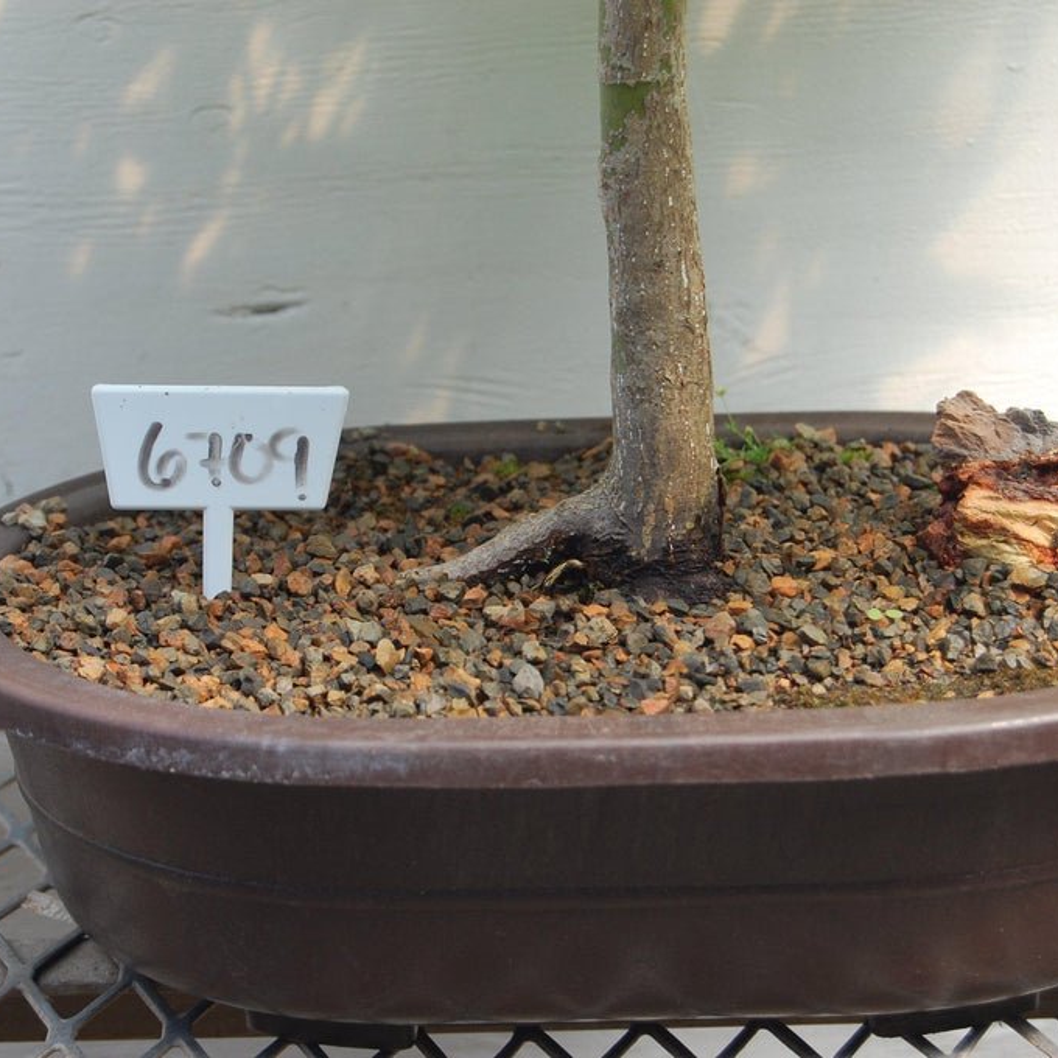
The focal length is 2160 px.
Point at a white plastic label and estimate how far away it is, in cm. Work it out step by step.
Pixel: (218, 453)
Endpoints: (103, 453), (336, 453)
Apparent size = 336 - 103 = 233 px
Physical size ≈ 5.5 cm
Distance = focal length × physical size / apparent size = 2160 × 5.5 / 233 = 51.0 cm
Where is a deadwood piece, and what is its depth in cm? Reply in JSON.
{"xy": [1050, 490], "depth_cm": 52.8}
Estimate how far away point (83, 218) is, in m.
0.633
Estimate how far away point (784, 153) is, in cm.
62.9
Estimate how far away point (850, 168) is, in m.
0.631
